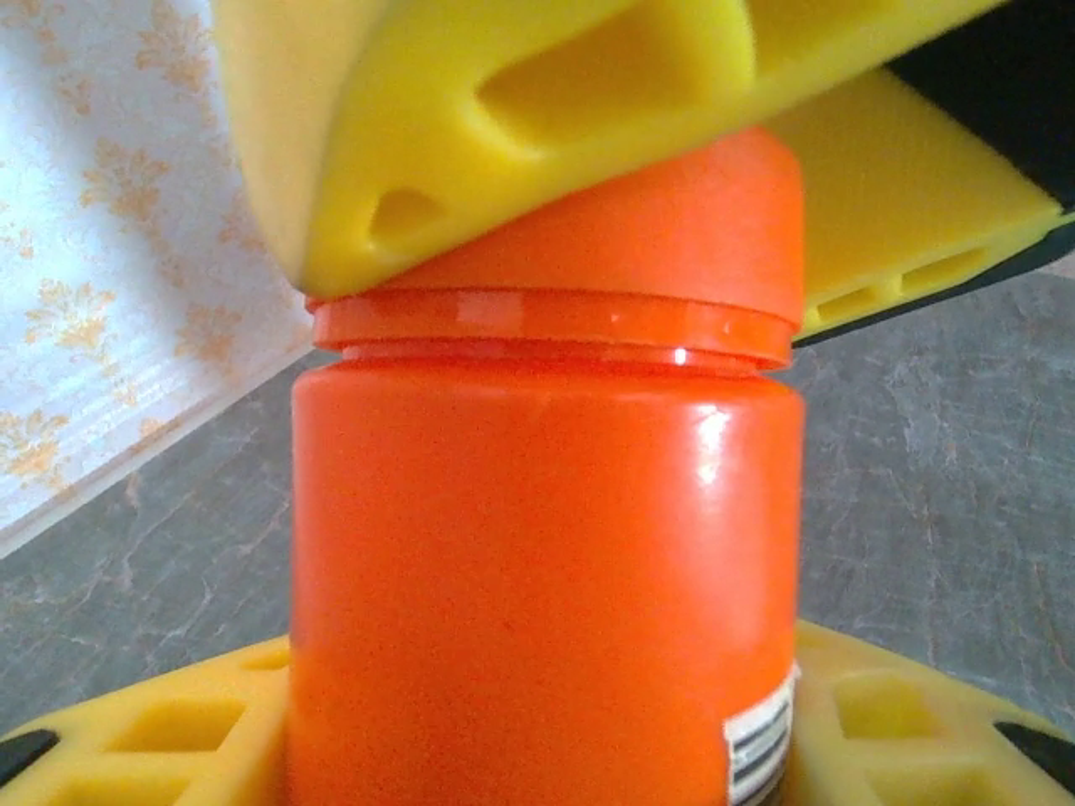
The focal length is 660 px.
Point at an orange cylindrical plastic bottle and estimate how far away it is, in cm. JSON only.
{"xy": [546, 444], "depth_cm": 4.9}
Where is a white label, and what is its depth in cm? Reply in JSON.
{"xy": [760, 731], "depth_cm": 5.7}
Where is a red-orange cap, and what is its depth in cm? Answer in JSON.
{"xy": [677, 252], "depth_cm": 5.1}
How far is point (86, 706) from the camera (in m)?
0.07
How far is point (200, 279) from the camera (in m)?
0.50
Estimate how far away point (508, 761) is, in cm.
5.1
